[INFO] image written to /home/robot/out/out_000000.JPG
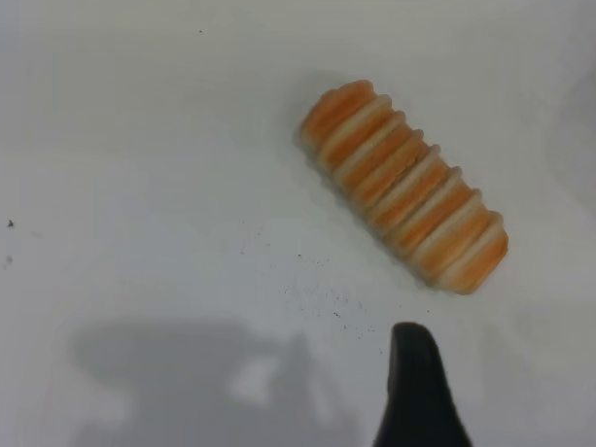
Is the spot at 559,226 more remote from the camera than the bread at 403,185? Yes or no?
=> Yes
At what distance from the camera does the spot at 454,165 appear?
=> Approximately 0.367 m
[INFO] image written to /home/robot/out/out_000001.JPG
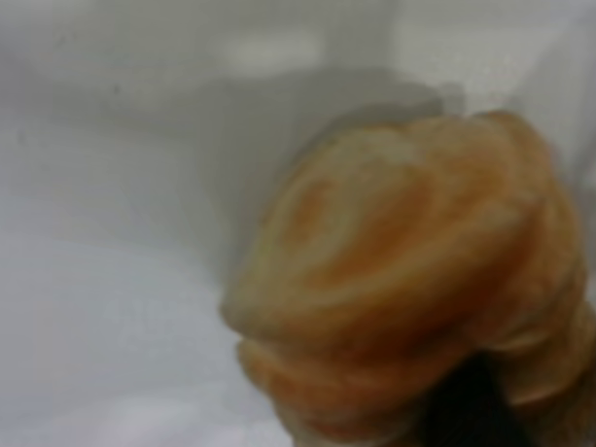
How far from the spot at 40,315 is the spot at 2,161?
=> Approximately 0.024 m
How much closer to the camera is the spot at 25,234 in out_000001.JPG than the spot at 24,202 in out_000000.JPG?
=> 0.229 m
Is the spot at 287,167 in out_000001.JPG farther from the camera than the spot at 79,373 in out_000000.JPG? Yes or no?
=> No
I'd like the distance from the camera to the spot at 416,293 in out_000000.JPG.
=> Approximately 0.341 m
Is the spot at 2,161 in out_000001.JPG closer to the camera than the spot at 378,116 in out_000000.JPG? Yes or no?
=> Yes
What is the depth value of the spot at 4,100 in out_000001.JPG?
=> Approximately 0.080 m
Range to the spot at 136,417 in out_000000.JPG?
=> Approximately 0.296 m
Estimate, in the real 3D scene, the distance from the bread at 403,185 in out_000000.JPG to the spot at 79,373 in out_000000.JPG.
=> Approximately 0.189 m
